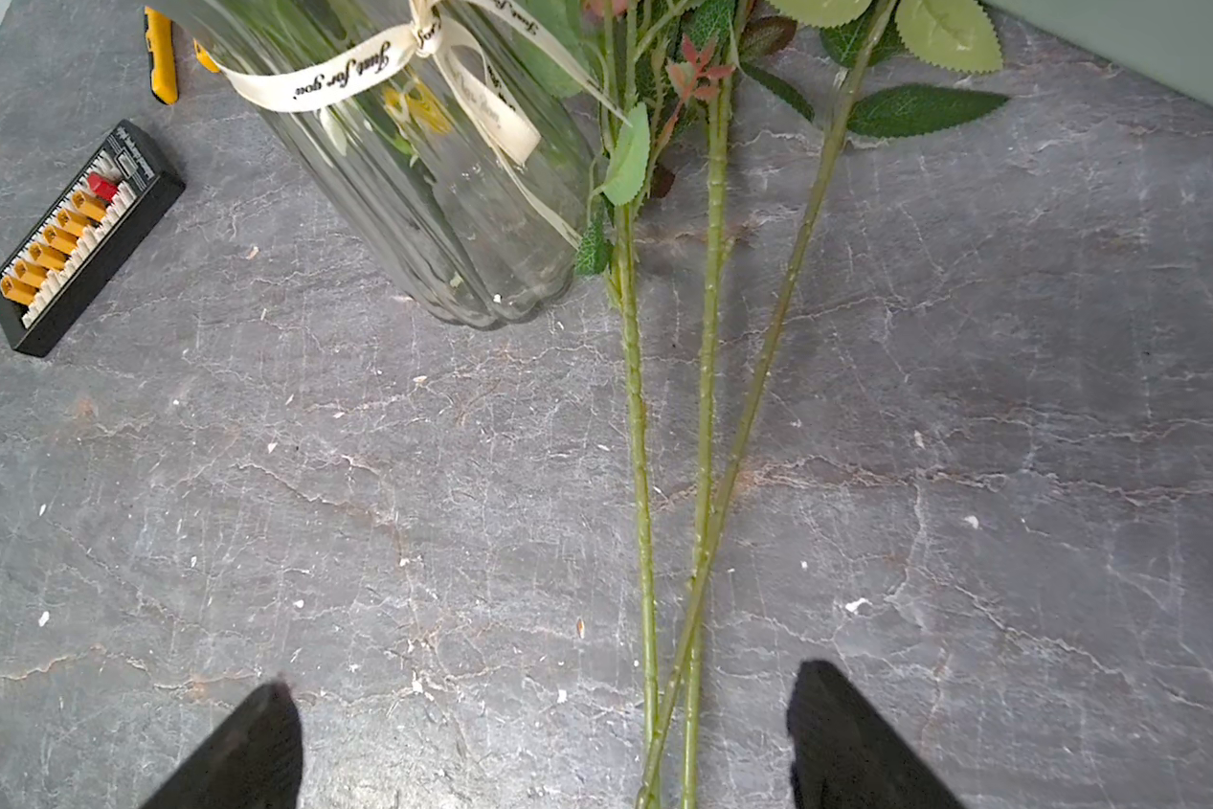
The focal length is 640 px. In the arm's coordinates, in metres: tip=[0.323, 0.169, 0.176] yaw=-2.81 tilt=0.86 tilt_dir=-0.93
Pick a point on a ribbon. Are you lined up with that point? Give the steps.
Ribbon: pixel (301, 91)
Going straight down, the gripper lands at: (674, 667)
Error right in the image ≈ -0.072 m
Error up in the image ≈ 0.140 m
Image right, in the arm's axes = (cos(yaw), sin(yaw)) = (cos(-2.81), sin(-2.81)) = (-0.946, -0.326)
Image up, in the arm's axes = (-sin(yaw), cos(yaw)) = (0.326, -0.946)
Move = error right × image right + error up × image up = -0.072 × (-0.946, -0.326) + 0.140 × (0.326, -0.946) = (0.114, -0.109) m
New position = tip + move = (0.323, 0.169) + (0.114, -0.109) = (0.437, 0.060) m
Length of the move = √(0.114² + (-0.109)²) = 0.158 m
Lined up (within 0.02 m)? 0.158 ≥ 0.02, so no
